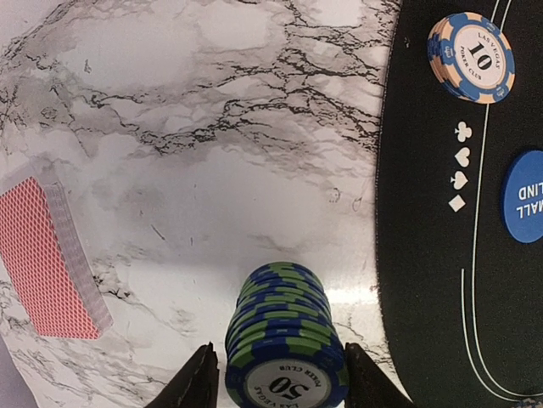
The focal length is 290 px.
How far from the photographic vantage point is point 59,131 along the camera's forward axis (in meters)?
0.118

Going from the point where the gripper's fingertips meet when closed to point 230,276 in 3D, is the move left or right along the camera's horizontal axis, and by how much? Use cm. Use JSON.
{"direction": "left", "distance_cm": 2.3}

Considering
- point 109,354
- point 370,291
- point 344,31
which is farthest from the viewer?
point 109,354

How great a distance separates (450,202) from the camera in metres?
0.114

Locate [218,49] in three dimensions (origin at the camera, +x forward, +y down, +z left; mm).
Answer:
(107, -68, 25)

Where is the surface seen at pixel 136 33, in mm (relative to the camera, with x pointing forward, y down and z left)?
(105, -82, 66)

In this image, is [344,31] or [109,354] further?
[109,354]

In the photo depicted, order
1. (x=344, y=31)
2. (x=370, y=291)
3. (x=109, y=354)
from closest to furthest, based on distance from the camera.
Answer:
(x=344, y=31) < (x=370, y=291) < (x=109, y=354)

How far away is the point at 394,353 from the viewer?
13.4 centimetres

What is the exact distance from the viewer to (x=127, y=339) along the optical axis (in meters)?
0.145

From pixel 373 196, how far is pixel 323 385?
0.254 feet

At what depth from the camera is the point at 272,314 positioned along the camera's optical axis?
85 millimetres

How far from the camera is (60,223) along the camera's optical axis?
119 millimetres

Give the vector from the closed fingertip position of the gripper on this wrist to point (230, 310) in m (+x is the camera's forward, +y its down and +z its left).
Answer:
(0.042, -0.003, 0.024)

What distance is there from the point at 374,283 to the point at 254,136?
0.282 feet

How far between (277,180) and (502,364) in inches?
7.75

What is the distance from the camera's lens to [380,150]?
0.111 m

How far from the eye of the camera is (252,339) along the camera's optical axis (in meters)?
0.077

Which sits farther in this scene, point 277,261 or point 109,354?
point 109,354

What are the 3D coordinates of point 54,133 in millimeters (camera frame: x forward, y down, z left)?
(118, -41, 119)

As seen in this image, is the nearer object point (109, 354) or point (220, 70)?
point (220, 70)

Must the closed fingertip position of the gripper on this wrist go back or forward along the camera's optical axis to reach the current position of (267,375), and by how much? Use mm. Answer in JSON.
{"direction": "back", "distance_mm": 18}

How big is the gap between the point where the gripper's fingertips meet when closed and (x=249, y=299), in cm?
2.5

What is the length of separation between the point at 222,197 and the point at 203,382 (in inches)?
2.92

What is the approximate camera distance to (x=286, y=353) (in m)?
0.074

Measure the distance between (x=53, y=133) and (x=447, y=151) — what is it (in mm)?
196

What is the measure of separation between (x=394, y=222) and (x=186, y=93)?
0.106 meters
